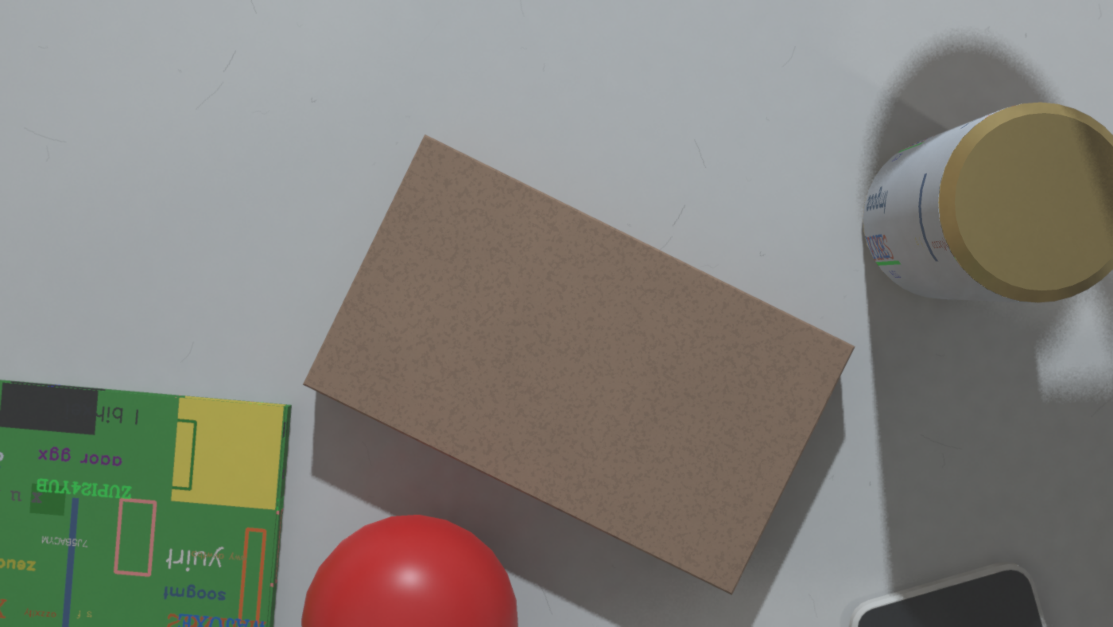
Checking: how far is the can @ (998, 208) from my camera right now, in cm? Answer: 45.7cm
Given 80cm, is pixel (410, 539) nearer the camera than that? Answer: yes
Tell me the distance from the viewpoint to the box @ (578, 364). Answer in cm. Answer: 54.7cm
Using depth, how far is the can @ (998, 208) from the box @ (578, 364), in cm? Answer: 17.2cm
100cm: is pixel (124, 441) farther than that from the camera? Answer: no
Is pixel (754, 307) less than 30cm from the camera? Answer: no
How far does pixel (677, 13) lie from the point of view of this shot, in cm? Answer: 57.7cm
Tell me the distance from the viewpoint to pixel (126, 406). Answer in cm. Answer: 57.1cm
